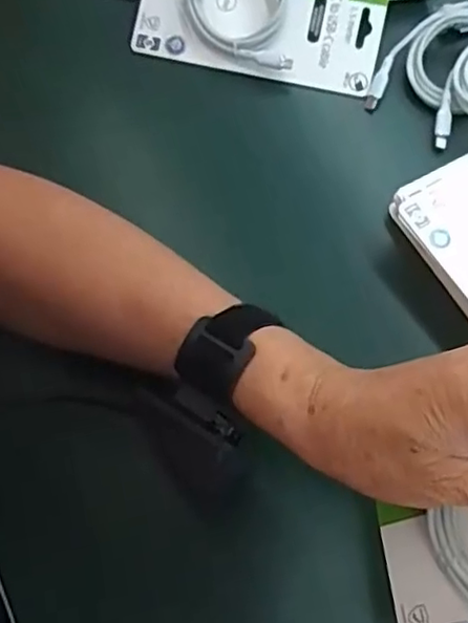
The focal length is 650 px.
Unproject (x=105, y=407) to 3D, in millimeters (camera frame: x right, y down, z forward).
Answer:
(-82, 63, 439)

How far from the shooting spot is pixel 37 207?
0.362 metres

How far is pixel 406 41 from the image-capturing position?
47.0 centimetres

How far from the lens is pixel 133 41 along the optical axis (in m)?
0.493

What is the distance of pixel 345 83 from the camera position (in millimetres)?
479

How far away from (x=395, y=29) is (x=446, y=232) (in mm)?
178

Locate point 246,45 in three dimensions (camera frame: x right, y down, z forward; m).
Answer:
(0.012, -0.194, 0.480)

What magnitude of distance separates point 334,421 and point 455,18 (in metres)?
0.340

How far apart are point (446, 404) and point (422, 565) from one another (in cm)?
9.8

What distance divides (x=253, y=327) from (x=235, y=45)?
0.829ft

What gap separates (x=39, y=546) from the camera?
0.452m

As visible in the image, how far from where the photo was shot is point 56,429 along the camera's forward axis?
435 mm

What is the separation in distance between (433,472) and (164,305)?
15.5 cm

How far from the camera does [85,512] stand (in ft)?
1.489

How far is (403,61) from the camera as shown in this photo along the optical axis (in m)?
0.470

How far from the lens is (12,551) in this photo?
44.9cm

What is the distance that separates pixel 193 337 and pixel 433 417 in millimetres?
125

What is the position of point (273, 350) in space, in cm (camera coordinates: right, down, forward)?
(2.1, 1.9, 31.8)
